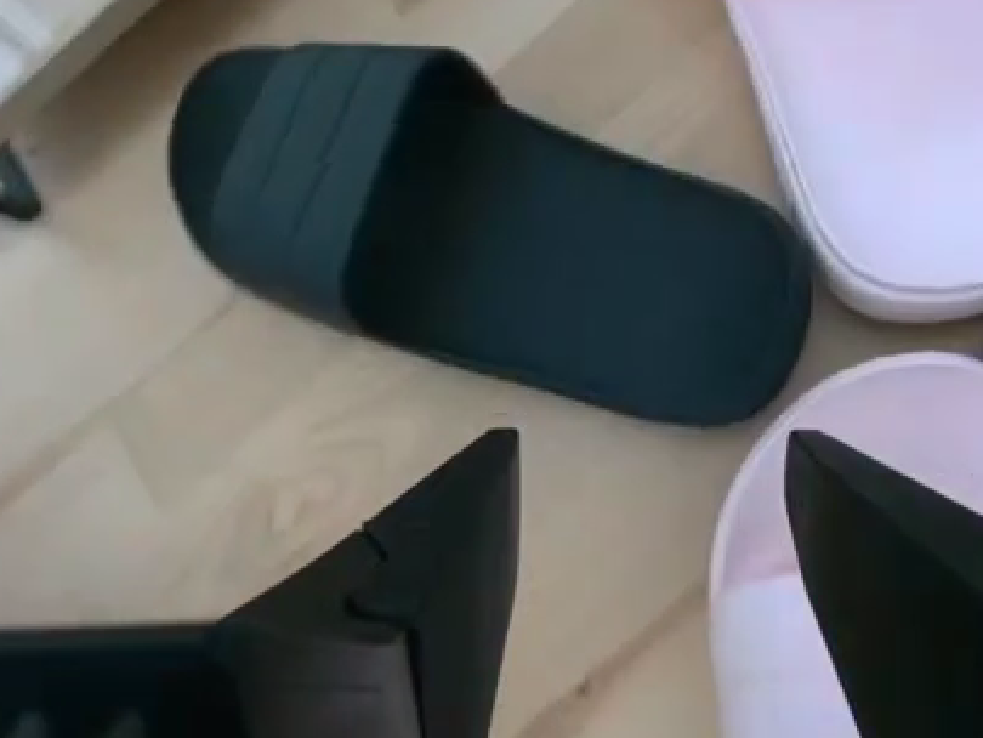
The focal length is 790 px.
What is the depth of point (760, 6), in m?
0.253
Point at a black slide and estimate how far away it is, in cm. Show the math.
Location: (489, 256)
Opposite edges: (447, 363), (524, 115)
Apparent size = sqrt((524 - 447)**2 + (363 - 115)**2) = 260 px
Physical size ~ 8.8 cm
Distance from the camera = focal length * physical size / apparent size = 790 * 8.8 / 260 = 26.7 cm
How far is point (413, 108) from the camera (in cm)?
24.4
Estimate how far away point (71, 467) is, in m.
0.306
